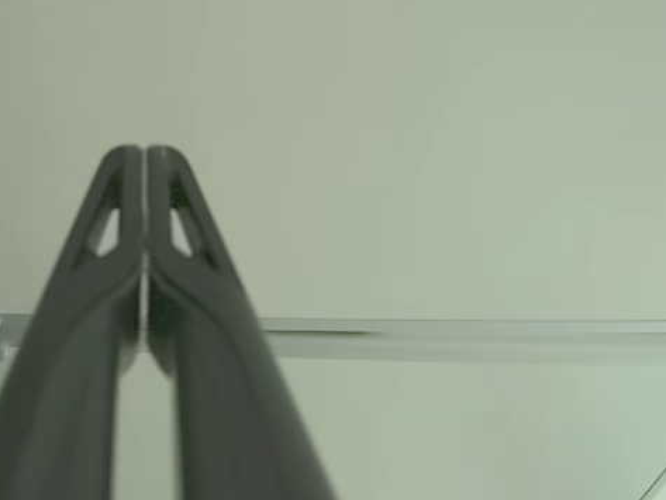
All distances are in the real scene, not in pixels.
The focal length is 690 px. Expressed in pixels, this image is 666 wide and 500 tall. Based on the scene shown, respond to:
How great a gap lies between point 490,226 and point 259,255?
24.3 cm

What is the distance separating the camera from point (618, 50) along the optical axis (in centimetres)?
66.0

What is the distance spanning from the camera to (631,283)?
0.905 m

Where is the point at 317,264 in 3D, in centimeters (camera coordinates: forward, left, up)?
(82.1, 1.8, -1.5)

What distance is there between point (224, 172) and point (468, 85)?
240 millimetres

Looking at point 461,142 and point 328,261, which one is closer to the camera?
point 461,142

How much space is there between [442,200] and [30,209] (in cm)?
43.5

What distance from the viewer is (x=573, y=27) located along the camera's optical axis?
2.086 ft

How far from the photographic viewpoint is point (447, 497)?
4.136 ft

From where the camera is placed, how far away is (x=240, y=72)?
62.0 cm

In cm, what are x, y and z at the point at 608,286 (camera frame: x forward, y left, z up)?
(90.5, -29.9, -3.4)

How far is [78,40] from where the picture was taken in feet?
1.857

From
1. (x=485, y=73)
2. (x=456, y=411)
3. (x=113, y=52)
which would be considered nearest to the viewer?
(x=113, y=52)

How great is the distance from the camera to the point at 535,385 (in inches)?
41.35

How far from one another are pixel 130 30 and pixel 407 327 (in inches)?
20.44

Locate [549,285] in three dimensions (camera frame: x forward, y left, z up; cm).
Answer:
(89.3, -23.5, -3.4)

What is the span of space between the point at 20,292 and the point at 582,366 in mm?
718

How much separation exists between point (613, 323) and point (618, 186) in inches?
9.32

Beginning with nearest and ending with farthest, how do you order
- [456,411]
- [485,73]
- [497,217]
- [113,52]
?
[113,52], [485,73], [497,217], [456,411]

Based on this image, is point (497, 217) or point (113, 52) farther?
point (497, 217)

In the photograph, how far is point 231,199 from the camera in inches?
28.75

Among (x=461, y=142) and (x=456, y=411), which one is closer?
(x=461, y=142)

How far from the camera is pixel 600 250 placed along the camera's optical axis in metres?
0.856
